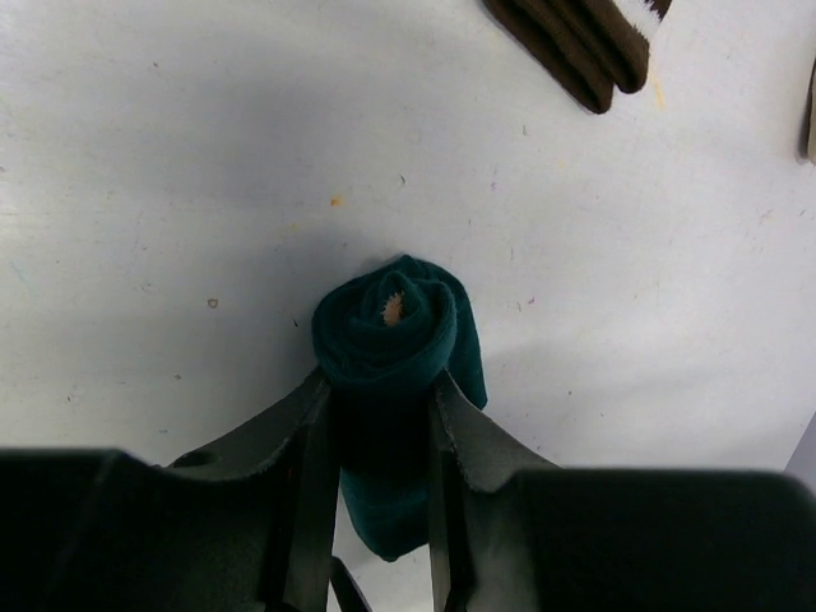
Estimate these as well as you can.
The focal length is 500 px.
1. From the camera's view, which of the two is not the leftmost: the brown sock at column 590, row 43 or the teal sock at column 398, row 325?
the brown sock
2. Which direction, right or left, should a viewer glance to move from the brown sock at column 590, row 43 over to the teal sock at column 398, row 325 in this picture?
left
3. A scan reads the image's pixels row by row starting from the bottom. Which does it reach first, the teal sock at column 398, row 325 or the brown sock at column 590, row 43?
the teal sock
